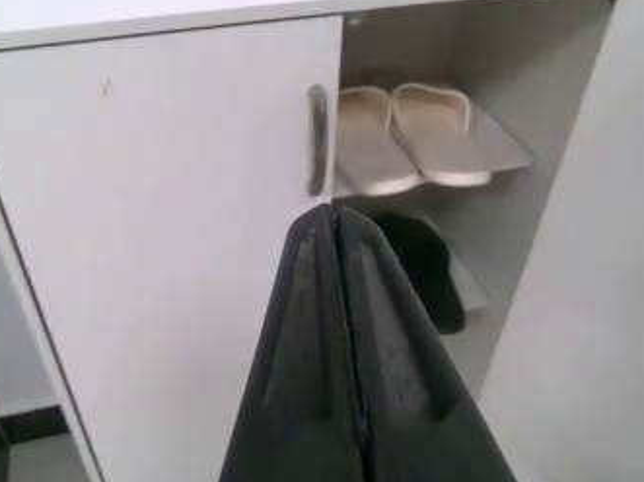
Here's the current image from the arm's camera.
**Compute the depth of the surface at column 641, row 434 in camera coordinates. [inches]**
Around 26.6 in.

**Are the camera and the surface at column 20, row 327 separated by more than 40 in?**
No.

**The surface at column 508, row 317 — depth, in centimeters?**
Around 70.1 cm.

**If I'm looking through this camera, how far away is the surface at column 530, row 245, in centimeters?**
Around 64.3 cm.

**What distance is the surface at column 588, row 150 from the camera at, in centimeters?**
Around 56.0 cm.

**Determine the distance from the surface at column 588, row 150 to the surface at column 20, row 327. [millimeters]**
Around 716 mm.

